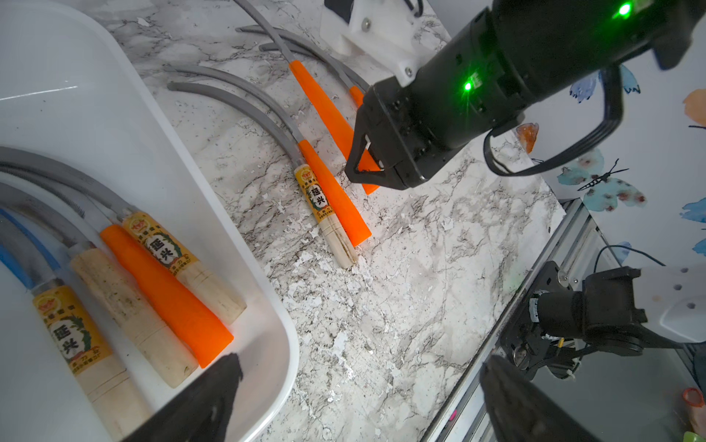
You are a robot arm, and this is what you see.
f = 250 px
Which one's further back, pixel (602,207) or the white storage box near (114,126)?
pixel (602,207)

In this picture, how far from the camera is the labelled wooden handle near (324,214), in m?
0.293m

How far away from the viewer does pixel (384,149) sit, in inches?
6.2in

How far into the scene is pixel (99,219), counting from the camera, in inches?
8.6in

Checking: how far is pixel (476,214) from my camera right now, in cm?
42.4cm

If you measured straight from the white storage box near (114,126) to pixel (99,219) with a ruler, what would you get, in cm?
9.5cm

